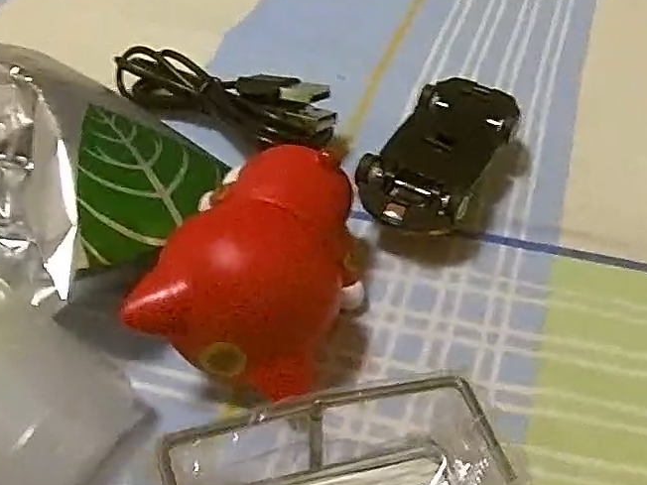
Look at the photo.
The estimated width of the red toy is 4 centimetres.
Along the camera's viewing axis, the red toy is 17 centimetres out.
